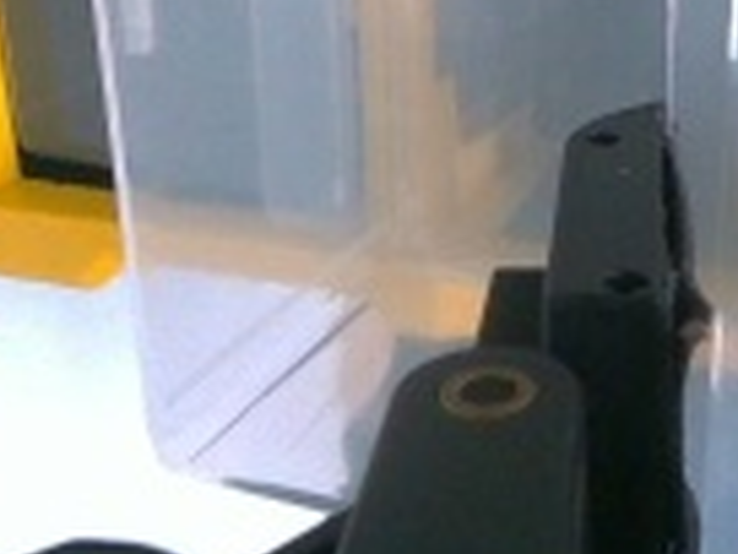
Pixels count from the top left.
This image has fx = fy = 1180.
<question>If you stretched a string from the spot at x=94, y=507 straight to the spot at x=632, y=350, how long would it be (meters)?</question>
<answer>0.30 m.</answer>
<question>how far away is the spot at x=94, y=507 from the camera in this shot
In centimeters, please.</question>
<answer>36 cm.</answer>
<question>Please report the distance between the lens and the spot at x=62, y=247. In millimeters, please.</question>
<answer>255 mm.</answer>
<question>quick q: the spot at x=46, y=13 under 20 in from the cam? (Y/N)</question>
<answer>Y.</answer>
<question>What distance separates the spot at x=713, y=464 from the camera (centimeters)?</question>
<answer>10 cm.</answer>
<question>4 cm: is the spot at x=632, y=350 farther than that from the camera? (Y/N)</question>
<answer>Y.</answer>
